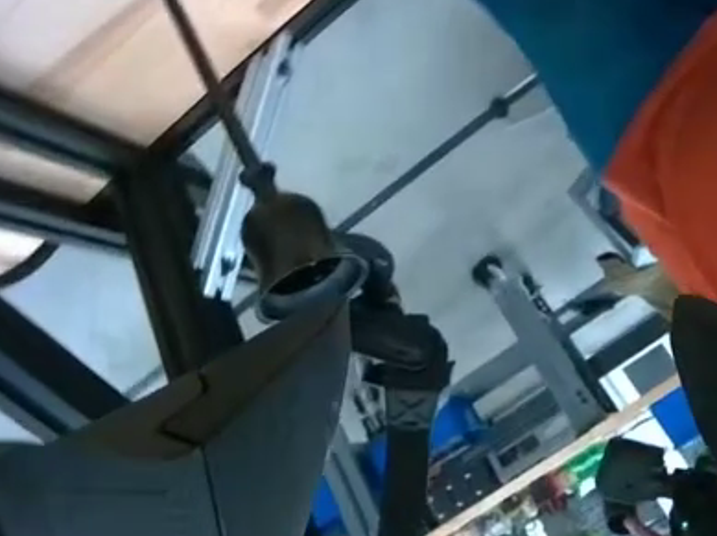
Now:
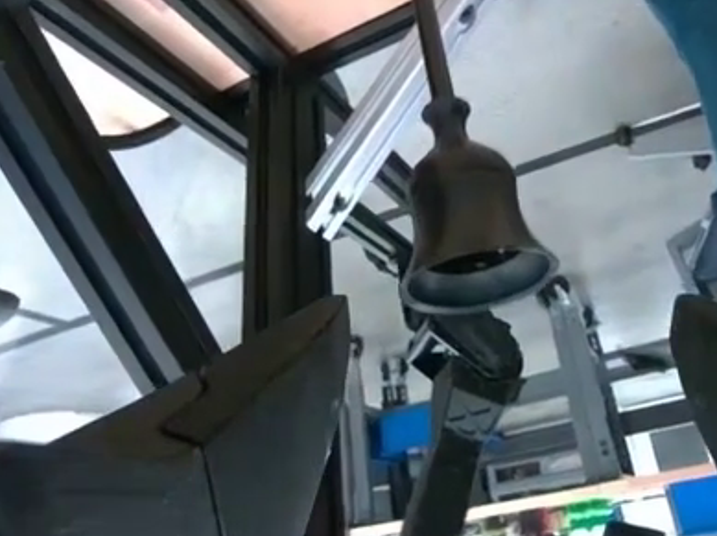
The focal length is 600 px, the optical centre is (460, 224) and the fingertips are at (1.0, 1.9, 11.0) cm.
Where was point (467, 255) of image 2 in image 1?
[289, 274]
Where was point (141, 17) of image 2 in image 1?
out of view
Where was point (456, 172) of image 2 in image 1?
[272, 217]
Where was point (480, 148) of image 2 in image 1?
[288, 194]
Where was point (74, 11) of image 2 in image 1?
out of view
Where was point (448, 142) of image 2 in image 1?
[263, 198]
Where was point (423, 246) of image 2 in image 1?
[261, 278]
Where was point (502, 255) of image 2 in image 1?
[323, 266]
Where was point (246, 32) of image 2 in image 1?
[90, 144]
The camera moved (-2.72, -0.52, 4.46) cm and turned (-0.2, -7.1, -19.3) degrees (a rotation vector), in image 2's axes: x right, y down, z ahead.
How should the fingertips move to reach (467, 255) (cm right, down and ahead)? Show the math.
Match in image 1: (289, 274)
Lens distortion: small
Corrected for the turn = (289, 274) rotated by (0.2, 7.1, 19.3) degrees = (359, 225)
Parallax in x = 359 − 467 = -108 px
Pixels from centre = 359 − 460 = -101 px
Depth = (focal length × move right − pixels from centre × move ahead) / parallax = (600 × (-2.72) − (-101) × 4.46) / (-108) = (-1632 − (-450.46)) / (-108) = -1181.54 / (-108) = 10.9 cm
Right of the camera = (x − centre x) × depth / focal length = (467 − 460) × 10.9 / 600 = 0.1 cm
Down from the camera = (y − centre y) × depth / focal length = (255 − 224) × 10.9 / 600 = 0.6 cm
Offset = (right, down, depth) − fingertips = (0.1, 0.6, 10.9) − (1.0, 1.9, 11.0) = (-0.9, -1.3, -0.1) cm
If I closed now, would that point be between the fingertips? maybe
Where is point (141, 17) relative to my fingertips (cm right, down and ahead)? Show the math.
Match in image 1: out of view, so can't triangulate
Depth by eye ≈ 28.6 cm
Right of the camera ≈ -15.4 cm
Down from the camera ≈ -10.0 cm
Offset = (right, down, depth) − fingertips = (-15.4, -10.0, 28.6) − (1.0, 1.9, 11.0) = (-16.4, -11.9, 17.6) cm
If I closed now, would that point be between the fingertips? no
